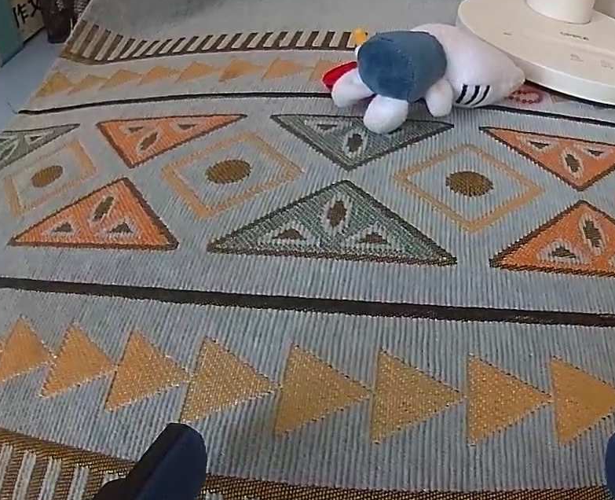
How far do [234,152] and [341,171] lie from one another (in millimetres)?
50

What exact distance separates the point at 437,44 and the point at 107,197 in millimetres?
158

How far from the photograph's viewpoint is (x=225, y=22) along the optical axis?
1.062 feet

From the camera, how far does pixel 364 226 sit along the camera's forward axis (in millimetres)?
174

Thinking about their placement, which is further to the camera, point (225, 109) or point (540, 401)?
point (225, 109)

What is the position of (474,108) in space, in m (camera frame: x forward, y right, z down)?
(0.225, 0.081, -0.072)

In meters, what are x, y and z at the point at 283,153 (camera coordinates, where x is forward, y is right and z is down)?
(0.207, -0.011, -0.041)

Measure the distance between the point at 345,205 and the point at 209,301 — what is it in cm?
6.3

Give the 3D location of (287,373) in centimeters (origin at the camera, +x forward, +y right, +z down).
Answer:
(13.7, -0.6, 3.5)

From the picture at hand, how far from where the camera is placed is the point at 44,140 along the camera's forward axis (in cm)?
24.1

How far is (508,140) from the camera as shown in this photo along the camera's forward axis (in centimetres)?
20.6

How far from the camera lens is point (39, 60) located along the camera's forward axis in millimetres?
339

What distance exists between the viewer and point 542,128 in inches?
8.41

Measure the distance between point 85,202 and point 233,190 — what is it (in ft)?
0.229

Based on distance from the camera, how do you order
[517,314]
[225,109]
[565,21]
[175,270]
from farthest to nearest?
[565,21] > [225,109] > [175,270] > [517,314]

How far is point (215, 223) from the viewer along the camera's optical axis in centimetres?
18.1

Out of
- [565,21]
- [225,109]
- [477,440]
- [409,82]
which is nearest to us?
[477,440]

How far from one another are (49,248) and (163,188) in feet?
0.183

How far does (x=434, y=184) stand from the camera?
187mm

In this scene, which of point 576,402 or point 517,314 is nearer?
point 576,402

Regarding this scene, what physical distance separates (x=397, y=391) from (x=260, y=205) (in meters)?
0.091

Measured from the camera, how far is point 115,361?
0.144 meters

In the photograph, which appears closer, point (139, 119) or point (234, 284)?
point (234, 284)
